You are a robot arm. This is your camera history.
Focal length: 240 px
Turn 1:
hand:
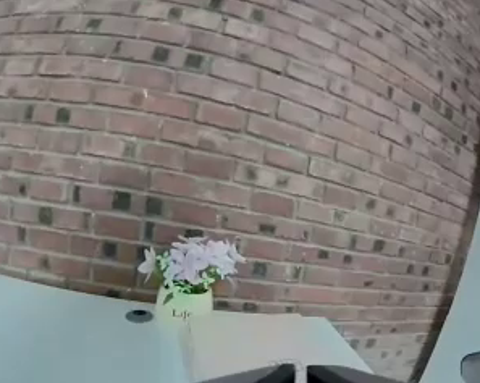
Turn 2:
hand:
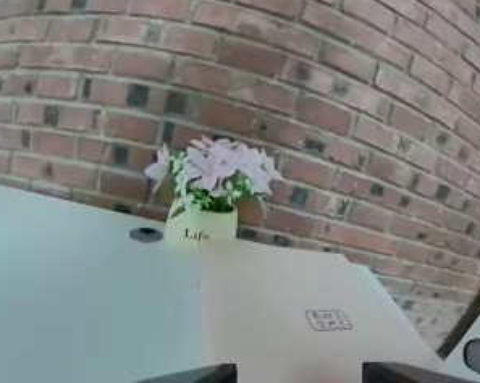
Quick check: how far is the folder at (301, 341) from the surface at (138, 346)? 6.5 in
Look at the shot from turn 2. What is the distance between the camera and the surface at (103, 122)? 18.7 in
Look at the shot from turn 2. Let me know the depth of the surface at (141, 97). 18.2 in
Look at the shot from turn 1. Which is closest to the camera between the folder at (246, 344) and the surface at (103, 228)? The folder at (246, 344)
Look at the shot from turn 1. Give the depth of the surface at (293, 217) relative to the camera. 23.8 in
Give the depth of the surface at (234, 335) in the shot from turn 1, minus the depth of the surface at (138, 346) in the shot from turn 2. 6.2 in
